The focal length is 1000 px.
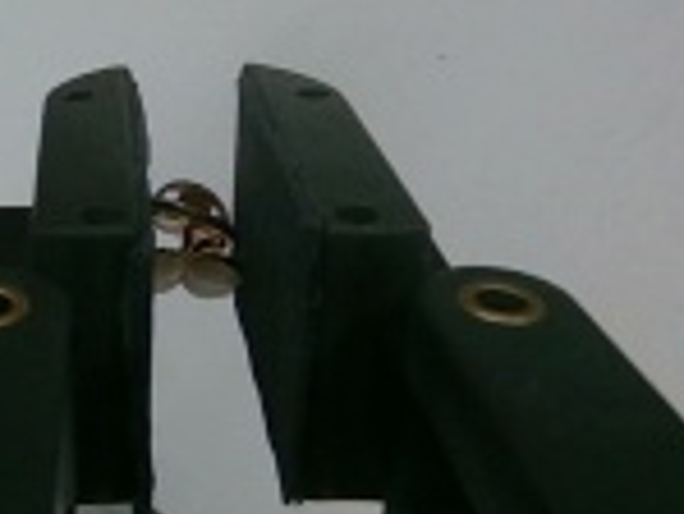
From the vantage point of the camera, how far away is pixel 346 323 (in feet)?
0.28

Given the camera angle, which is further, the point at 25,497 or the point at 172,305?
the point at 172,305

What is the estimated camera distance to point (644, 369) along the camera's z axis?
0.23 m

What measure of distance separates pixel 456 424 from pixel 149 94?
0.20m

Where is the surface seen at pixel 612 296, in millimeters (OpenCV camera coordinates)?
(58, 8, 240)

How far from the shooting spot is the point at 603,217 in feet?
0.81

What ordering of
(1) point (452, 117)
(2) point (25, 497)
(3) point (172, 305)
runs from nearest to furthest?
(2) point (25, 497), (3) point (172, 305), (1) point (452, 117)

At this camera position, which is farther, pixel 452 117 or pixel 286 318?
pixel 452 117

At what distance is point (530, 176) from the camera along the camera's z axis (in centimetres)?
25.2

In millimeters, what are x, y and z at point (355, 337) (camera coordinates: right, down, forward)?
(1, 7, 86)

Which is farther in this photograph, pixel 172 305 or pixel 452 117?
pixel 452 117

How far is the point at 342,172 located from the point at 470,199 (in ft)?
0.52

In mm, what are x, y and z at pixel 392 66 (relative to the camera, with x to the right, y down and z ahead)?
(12, -49, 262)

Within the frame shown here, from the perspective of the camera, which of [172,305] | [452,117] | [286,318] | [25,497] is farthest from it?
[452,117]

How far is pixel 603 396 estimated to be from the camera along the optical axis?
72 mm

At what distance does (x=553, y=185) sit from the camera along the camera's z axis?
9.88 inches

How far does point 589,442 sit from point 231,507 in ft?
0.51

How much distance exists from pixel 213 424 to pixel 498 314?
0.480 feet

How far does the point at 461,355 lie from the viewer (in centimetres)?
7.5

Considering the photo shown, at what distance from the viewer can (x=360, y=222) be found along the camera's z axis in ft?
0.28

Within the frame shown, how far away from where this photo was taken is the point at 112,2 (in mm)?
264

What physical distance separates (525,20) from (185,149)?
9.5cm
